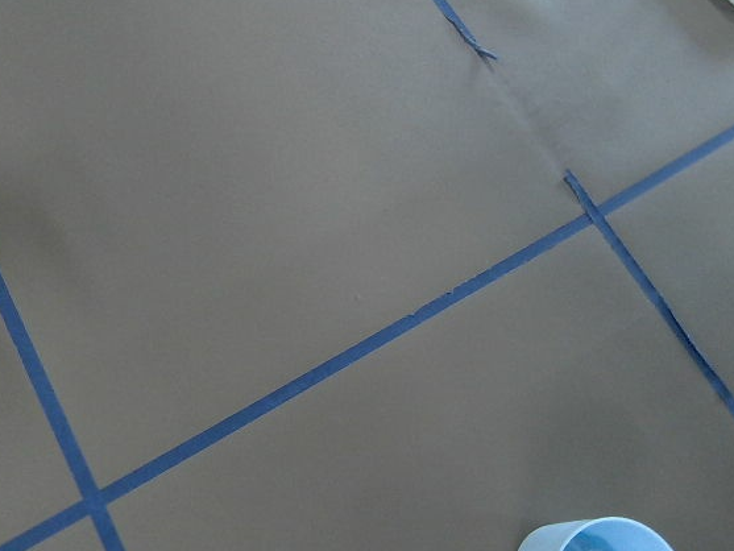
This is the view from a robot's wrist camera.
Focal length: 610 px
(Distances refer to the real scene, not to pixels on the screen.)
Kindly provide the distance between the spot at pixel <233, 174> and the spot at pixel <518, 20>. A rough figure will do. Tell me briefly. Roughly 279 mm.
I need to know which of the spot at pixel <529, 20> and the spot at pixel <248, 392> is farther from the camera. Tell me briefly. The spot at pixel <529, 20>, by depth.
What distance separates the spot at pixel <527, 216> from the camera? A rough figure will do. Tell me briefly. That's 467 mm.
